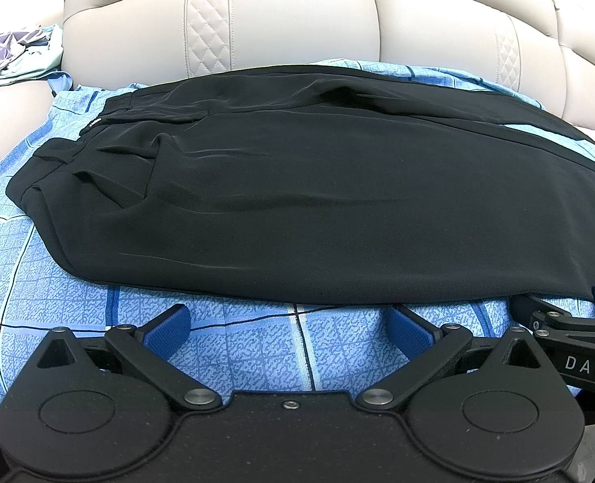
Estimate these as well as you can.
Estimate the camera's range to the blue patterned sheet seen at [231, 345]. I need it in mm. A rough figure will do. 143
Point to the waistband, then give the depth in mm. [61, 159], 246 millimetres
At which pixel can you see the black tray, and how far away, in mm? not visible
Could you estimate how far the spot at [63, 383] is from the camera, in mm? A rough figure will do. 52
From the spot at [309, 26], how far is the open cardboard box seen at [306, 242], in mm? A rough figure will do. not in the image
